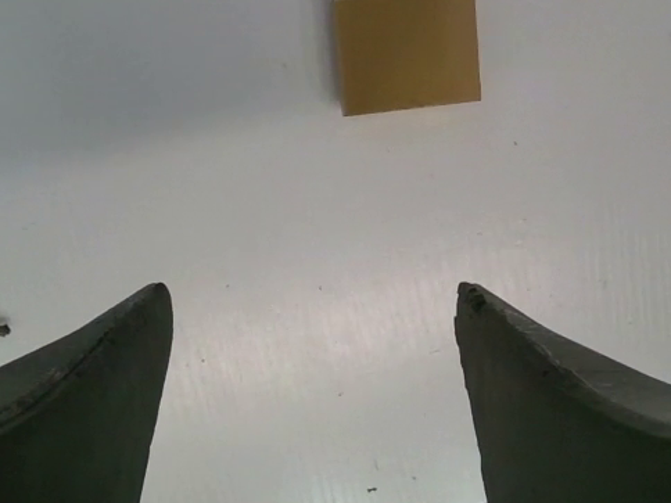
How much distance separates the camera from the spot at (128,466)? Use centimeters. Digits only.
11.5
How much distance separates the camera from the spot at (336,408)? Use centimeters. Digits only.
28.0
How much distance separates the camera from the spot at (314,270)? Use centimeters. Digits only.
26.1
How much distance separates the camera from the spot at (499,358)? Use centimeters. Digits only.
11.4
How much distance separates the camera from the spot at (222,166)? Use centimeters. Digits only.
24.3
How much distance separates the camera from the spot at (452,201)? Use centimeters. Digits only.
26.4
